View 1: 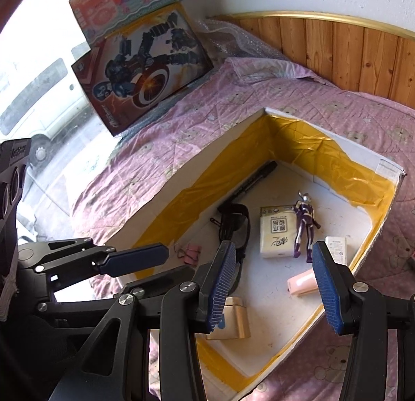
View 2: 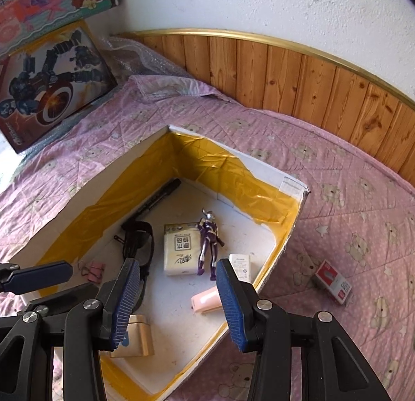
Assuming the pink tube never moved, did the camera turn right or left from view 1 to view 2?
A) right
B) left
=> A) right
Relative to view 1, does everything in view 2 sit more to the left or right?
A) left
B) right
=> A) left
